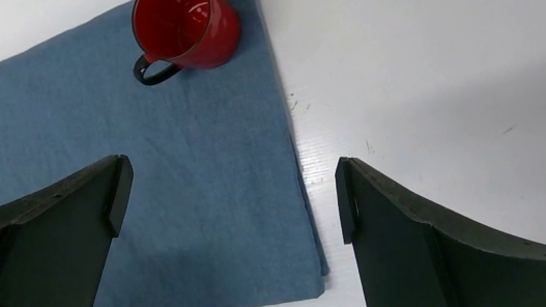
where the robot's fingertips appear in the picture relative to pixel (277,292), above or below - Above.
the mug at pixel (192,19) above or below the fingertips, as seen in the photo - Above.
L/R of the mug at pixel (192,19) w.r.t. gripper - Left.
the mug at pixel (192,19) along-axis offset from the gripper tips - 12.0 inches.
